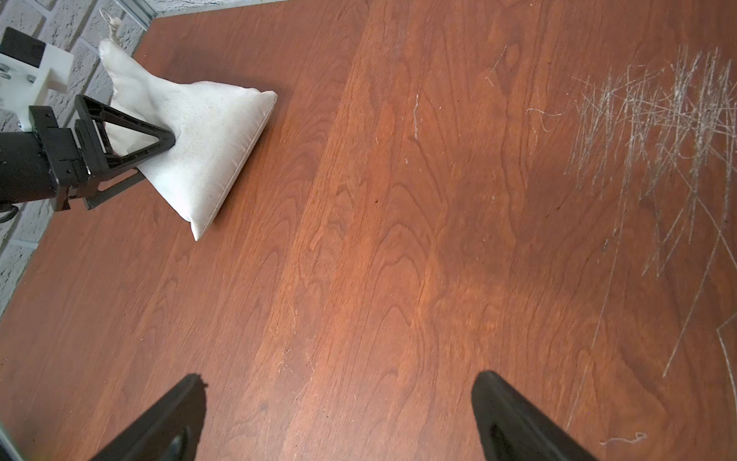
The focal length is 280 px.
Question: Need the farther of the spot at (x=459, y=44) and the spot at (x=672, y=86) from the camera. Format: JSON
Answer: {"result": "spot at (x=459, y=44)"}

Question: Give me the depth of the spot at (x=605, y=171). Use centimetres. Format: JSON
Answer: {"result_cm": 25.3}

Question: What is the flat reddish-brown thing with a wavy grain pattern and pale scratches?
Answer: It is a wood-grain surface, such as a tabletop.

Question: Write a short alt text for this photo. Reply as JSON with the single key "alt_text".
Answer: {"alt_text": "A black robot gripper holds a white fabric pouch over a scratched reddish-brown wood-grain surface, with a white brick-patterned wall in the corner."}

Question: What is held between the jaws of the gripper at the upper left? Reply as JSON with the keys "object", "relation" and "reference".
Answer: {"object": "white pouch", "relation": "between", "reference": "jaws of the black gripper at the upper left"}

Question: Which is farther from the spot the photo was taken from, the spot at (x=119, y=217) or the bag @ (x=210, y=134)? Format: JSON
Answer: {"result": "spot at (x=119, y=217)"}

